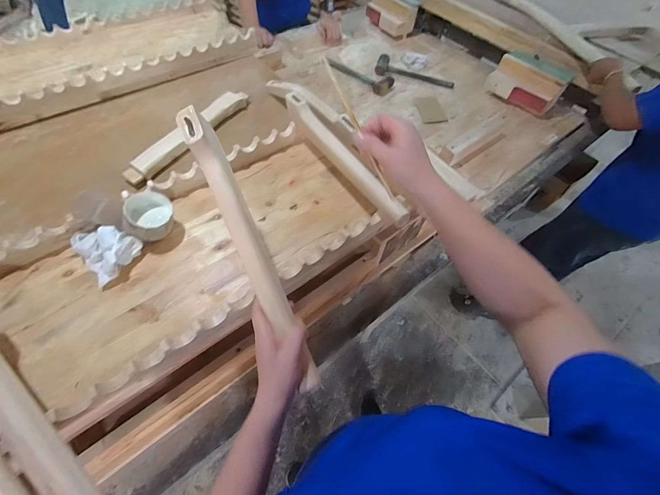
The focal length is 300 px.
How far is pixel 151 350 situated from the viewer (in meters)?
0.49

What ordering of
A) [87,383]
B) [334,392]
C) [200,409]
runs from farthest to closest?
[334,392], [200,409], [87,383]

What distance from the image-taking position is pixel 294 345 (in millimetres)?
367

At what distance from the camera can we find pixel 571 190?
1.70m

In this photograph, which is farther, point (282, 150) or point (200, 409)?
point (282, 150)

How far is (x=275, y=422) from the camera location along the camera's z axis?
1.119 feet

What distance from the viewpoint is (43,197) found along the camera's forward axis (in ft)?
2.30

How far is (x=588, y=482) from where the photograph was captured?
19.3 cm

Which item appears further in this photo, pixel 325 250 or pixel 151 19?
pixel 151 19

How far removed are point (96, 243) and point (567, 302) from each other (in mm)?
732

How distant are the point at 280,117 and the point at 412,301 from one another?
109.3 cm

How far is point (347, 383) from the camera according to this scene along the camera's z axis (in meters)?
1.33

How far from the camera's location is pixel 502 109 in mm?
1133

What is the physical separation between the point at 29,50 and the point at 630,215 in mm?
1903

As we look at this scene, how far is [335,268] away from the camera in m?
0.70

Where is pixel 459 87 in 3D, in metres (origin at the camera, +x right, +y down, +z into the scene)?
(0.531, -0.656, 1.239)

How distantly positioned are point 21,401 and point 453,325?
1507 millimetres

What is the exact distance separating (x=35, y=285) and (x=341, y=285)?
1.932 feet

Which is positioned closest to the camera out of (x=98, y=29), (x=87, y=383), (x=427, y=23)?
(x=87, y=383)

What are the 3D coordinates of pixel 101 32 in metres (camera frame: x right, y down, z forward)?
(-0.756, -0.712, 1.003)

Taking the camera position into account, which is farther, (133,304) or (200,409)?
(200,409)

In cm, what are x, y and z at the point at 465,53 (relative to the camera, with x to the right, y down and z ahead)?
(64.9, -92.7, 144.5)

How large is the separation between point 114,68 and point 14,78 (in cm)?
29.9
